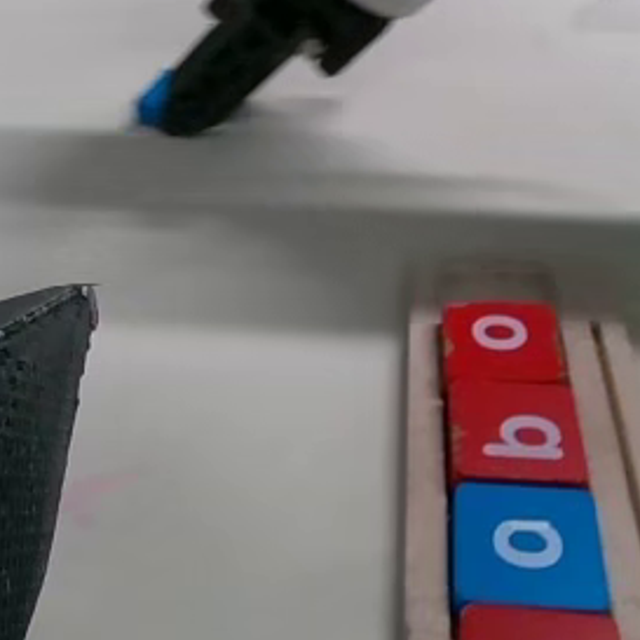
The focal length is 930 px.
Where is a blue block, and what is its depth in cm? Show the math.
Position in the image: (526, 542)
Endpoints: (453, 547), (601, 547)
Size in pixels = 601 - 453 = 148 px
Real size ~ 3.1 cm
Distance from the camera = focal length * real size / size in pixels = 930 * 3.1 / 148 = 19.5 cm
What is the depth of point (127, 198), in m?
0.33
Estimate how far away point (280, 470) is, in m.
0.23
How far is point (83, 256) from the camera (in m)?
0.30
